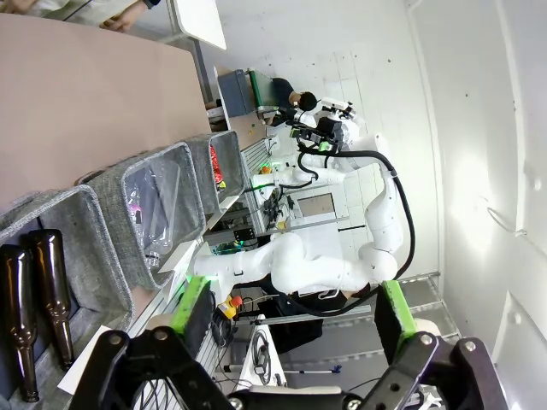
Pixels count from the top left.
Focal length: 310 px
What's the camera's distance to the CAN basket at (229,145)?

Close to 1070 mm.

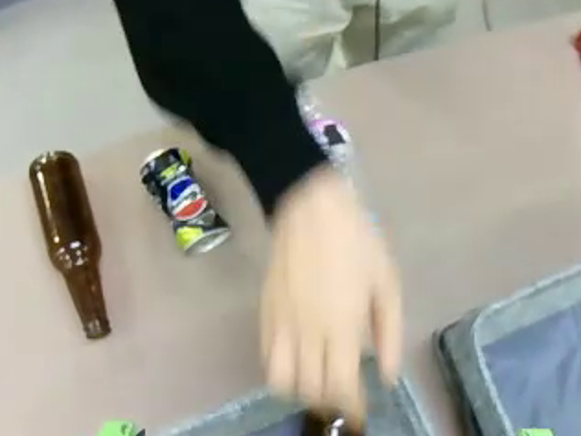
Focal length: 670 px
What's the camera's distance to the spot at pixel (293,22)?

Close to 845 mm.

